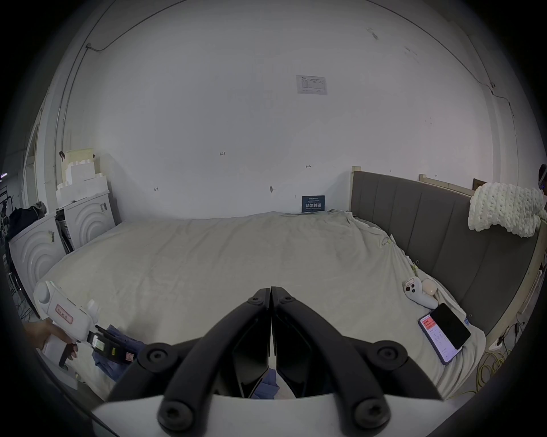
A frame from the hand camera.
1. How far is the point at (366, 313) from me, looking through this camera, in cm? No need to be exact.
About 33 centimetres.
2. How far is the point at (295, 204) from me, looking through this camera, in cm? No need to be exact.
About 121 centimetres.
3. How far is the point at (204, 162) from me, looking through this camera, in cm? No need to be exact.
About 109 centimetres.
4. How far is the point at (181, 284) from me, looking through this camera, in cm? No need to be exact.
About 47 centimetres.
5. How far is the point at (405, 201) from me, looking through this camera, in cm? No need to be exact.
About 52 centimetres.
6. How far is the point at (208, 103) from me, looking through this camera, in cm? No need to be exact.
About 94 centimetres.
